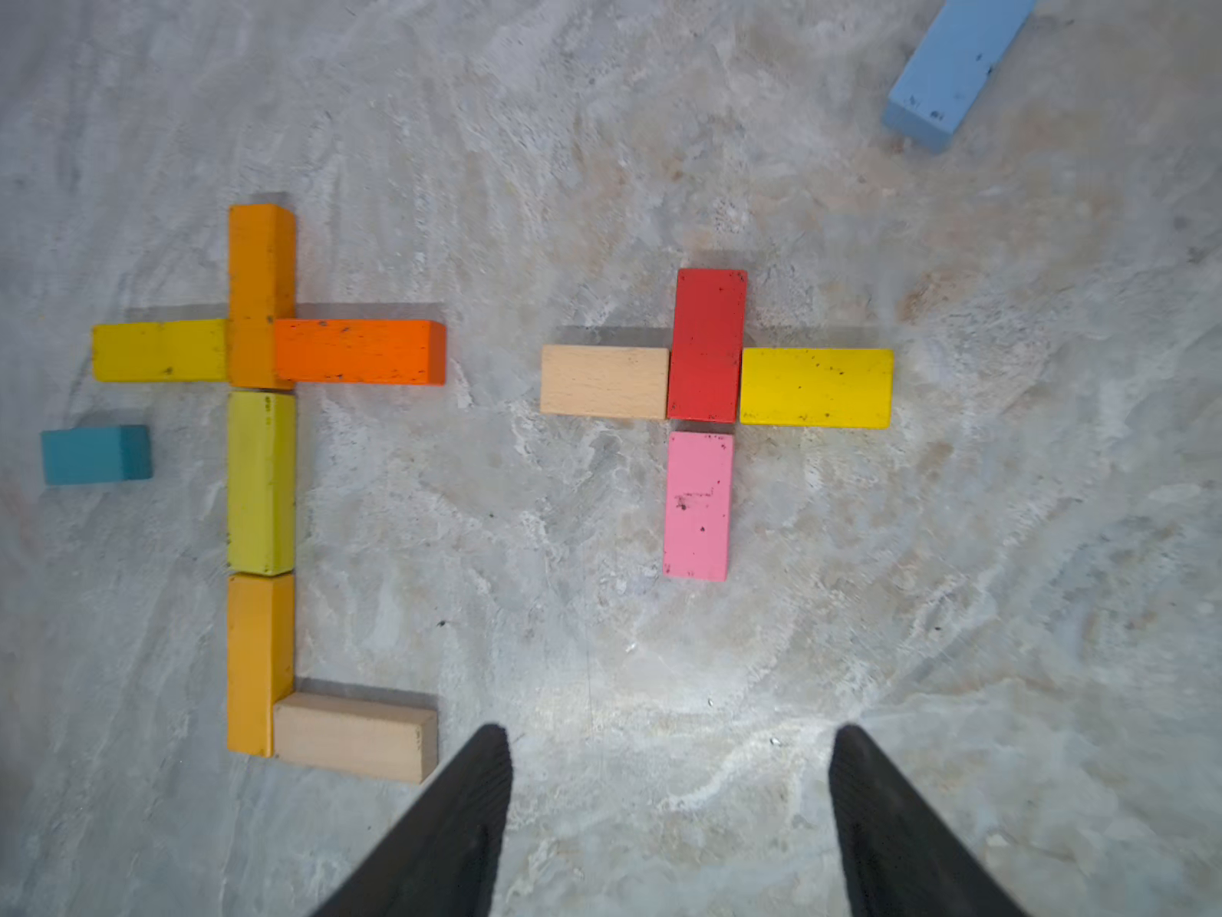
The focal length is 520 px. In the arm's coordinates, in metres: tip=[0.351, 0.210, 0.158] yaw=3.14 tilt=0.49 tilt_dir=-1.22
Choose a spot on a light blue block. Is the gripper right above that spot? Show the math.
Light blue block: pixel (954, 70)
Where the gripper would land: (736, 576)
Gap right in the image ≈ 0.085 m
Gap up in the image ≈ 0.193 m
Image right, in the arm's axes = (cos(yaw), sin(yaw)) = (cos(3.14), sin(3.14)) = (-1.000, 0.002)
Image up, in the arm's axes = (-sin(yaw), cos(yaw)) = (-0.002, -1.000)
Move = gap right × image right + gap up × image up = 0.085 × (-1.000, 0.002) + 0.193 × (-0.002, -1.000) = (-0.085, -0.193) m
New position = tip + move = (0.351, 0.210) + (-0.085, -0.193) = (0.266, 0.017) m
Length of the move = √((-0.085)² + (-0.193)²) = 0.211 m
Lined up (within 0.02 m)? 0.211 ≥ 0.02, so no
